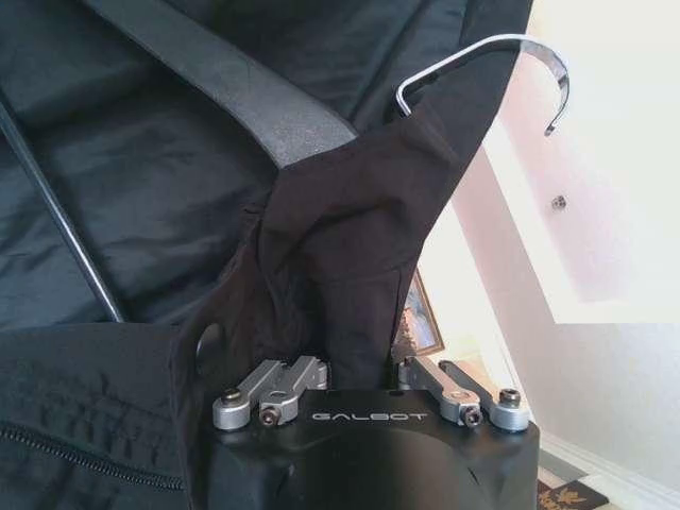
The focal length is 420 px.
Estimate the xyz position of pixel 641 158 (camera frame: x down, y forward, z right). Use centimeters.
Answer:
(-45.7, 189.9, 141.2)

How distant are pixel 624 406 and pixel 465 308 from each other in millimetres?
1522

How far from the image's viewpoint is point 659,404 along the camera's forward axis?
210.8 cm

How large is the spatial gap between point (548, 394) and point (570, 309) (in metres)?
0.85

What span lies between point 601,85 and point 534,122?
0.56 m

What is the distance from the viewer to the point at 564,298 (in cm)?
277.5

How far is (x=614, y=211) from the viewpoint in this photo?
2152 mm

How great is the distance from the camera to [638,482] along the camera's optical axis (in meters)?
2.43

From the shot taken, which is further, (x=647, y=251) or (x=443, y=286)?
(x=443, y=286)

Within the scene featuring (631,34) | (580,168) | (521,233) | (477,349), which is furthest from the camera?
(477,349)

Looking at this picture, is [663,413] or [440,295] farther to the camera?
[440,295]

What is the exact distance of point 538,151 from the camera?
2593 mm

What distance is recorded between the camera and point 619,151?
2.00 meters

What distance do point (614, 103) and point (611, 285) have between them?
100.3 centimetres

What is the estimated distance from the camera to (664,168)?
5.910 feet

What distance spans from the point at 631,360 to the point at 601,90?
55.40 inches

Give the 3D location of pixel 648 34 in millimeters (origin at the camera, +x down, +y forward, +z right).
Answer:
(-919, 1698, 1289)

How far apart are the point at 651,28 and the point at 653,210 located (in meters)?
0.78

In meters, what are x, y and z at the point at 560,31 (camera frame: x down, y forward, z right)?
(-1.164, 2.115, 1.158)

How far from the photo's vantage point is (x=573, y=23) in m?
2.03

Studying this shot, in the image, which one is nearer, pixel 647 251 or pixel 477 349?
pixel 647 251

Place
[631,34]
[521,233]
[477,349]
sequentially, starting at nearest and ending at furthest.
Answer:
[631,34] → [521,233] → [477,349]

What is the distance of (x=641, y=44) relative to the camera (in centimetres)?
173.3
